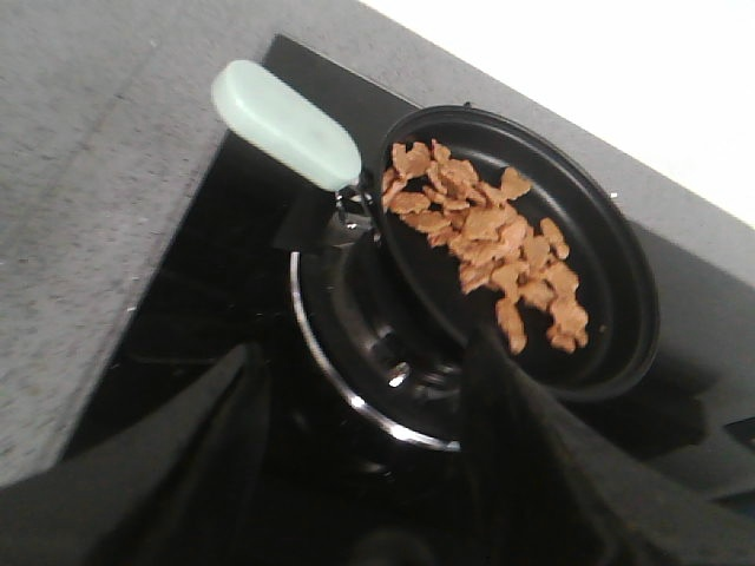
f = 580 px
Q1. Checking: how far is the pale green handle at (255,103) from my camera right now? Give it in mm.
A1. 203

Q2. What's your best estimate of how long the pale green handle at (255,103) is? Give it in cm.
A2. 6.5

